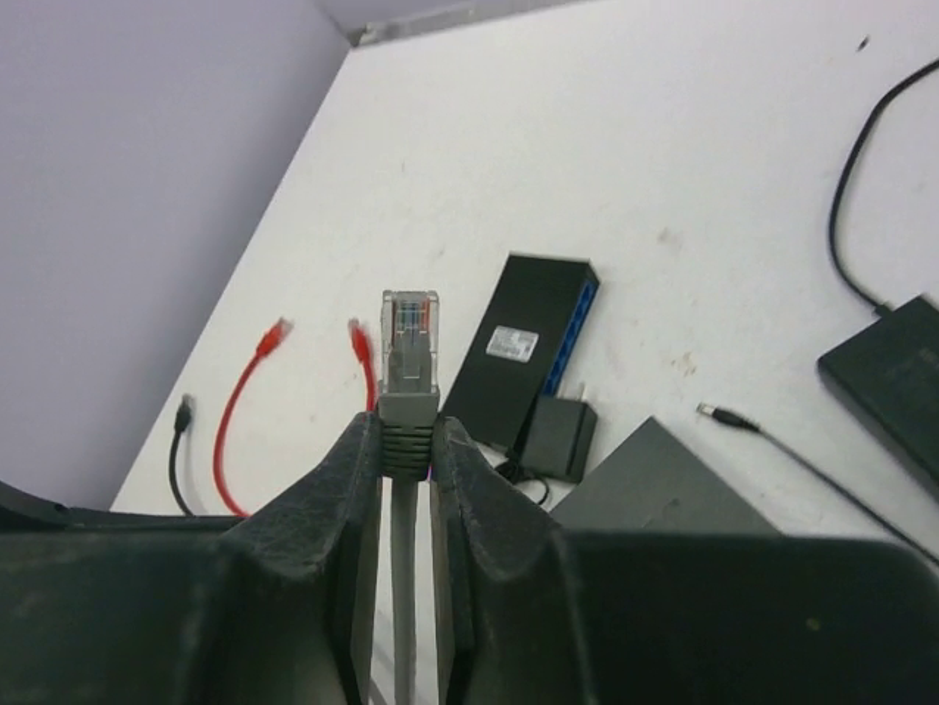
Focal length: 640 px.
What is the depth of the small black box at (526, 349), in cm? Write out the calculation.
Real size ≈ 6.9 cm
Edges: (479, 328), (565, 366)
Size in pixels = √((565 - 479)² + (366 - 328)²) = 94 px
Depth = focal length · real size / size in pixels = 640 · 6.9 / 94 = 47.0 cm
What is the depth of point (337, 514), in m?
0.087
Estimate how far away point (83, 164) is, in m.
0.648
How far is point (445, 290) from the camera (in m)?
0.539
